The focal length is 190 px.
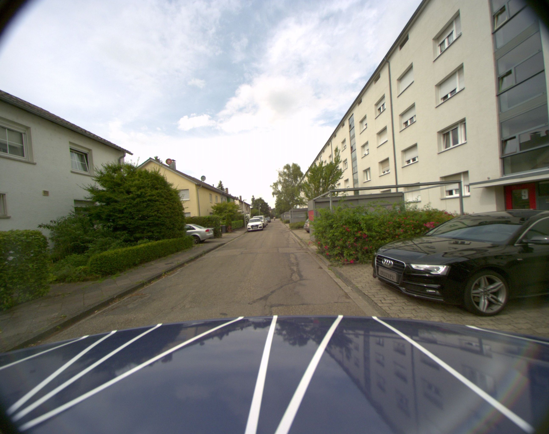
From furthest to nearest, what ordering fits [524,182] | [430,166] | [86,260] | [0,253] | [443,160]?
1. [430,166]
2. [443,160]
3. [524,182]
4. [86,260]
5. [0,253]

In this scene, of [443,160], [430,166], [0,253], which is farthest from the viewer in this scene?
[430,166]

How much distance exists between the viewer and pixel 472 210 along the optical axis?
9.97 meters

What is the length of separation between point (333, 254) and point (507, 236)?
3845 mm

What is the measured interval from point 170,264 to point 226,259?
216cm

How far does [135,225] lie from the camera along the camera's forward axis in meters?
7.98

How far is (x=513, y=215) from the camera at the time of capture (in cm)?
892

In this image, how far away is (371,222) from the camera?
5.80 metres

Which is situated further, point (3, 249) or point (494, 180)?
point (494, 180)

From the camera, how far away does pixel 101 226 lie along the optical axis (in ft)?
25.1

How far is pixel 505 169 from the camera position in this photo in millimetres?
8632

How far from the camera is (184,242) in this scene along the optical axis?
10393mm

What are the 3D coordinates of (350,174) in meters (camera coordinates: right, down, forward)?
(10.00, -5.98, 25.79)

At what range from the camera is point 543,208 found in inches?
299

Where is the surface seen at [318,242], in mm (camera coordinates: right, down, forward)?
(1501, 835, 6764)

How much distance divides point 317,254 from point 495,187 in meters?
8.17

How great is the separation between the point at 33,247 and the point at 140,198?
4292 mm

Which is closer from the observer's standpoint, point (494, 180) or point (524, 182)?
point (524, 182)

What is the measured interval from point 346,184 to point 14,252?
2916 centimetres

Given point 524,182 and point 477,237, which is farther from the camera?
point 524,182

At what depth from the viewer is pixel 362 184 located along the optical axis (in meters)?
22.5

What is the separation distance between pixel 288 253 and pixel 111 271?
249 inches

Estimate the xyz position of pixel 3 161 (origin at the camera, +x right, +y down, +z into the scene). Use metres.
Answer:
(-9.23, -1.97, 6.54)
